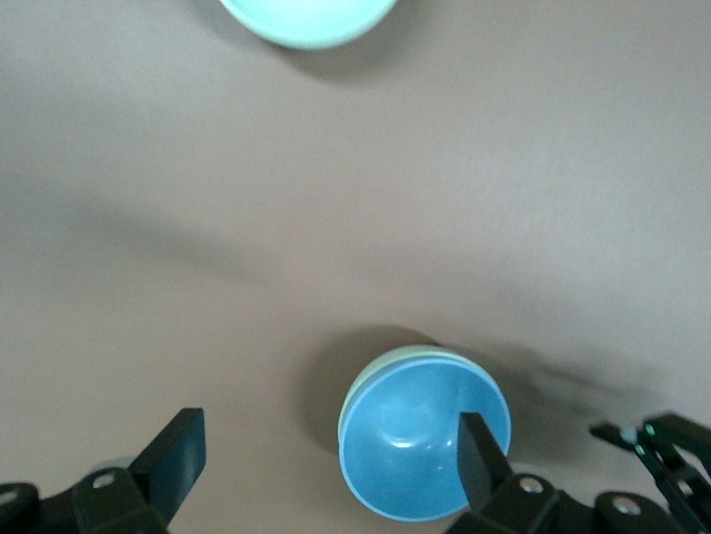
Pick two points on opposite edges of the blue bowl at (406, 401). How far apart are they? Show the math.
Physical size ~ 13.6 cm
Edge pixels: (364, 503), (472, 363)
Size in the image = sqrt((472 - 364)**2 + (503 - 363)**2) = 177 px
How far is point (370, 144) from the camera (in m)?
0.334
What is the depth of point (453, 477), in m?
0.346
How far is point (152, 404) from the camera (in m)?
0.377
